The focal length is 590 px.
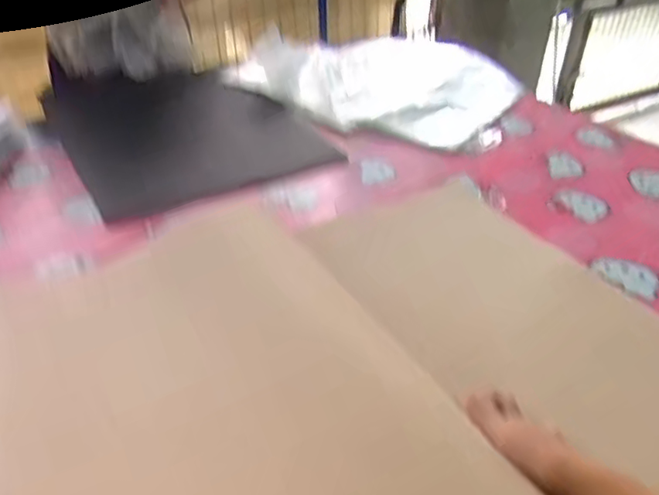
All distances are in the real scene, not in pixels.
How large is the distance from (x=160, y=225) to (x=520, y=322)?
46.8 centimetres

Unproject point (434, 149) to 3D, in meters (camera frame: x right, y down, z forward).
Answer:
(0.177, -0.165, 1.002)

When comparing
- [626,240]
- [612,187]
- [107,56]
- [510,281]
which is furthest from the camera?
[107,56]

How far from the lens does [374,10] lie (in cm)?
218.5

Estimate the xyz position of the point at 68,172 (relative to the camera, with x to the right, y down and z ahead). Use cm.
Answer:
(-39.9, -11.5, 90.6)

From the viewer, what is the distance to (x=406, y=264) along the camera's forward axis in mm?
666

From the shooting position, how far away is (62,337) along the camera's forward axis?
22.23 inches

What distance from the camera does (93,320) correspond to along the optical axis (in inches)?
23.10

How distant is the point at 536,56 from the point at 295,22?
100.3 cm

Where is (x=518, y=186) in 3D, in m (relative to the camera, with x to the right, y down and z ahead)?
(0.284, -0.091, 0.890)

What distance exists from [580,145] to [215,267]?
69.0 cm

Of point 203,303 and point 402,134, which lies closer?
point 203,303

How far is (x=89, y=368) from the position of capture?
53.8 centimetres

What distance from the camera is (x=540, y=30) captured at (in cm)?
231.6

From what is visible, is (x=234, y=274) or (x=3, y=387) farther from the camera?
(x=234, y=274)

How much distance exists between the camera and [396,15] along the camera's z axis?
222.9 cm

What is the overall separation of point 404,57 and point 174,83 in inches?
19.83

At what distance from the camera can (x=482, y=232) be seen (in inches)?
24.85

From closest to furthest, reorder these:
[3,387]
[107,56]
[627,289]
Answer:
[3,387], [627,289], [107,56]

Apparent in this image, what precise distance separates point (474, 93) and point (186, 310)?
830mm

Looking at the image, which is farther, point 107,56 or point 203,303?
point 107,56

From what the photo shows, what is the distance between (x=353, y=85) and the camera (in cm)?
119.9

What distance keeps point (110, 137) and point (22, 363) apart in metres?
0.759
